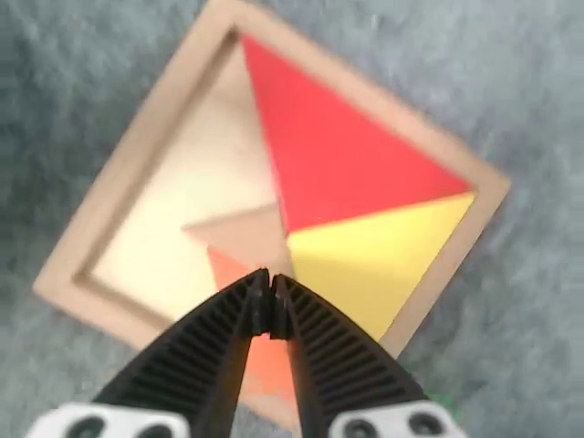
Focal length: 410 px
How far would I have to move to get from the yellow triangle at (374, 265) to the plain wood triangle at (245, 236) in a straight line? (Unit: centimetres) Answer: Straight-line distance, the yellow triangle at (374, 265) to the plain wood triangle at (245, 236): 4.7 centimetres.
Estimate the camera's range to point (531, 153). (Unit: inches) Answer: Seen from the camera, point (531, 153) lies at a depth of 6.0 inches.
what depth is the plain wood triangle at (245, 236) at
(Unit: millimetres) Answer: Relative to the camera, the plain wood triangle at (245, 236) sits at a depth of 146 millimetres.
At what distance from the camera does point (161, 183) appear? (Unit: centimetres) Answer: From the viewpoint of this photo, point (161, 183) is 14.2 centimetres away.
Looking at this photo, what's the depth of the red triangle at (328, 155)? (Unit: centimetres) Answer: The distance between the lens and the red triangle at (328, 155) is 14.2 centimetres.
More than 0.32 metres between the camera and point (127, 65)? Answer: no
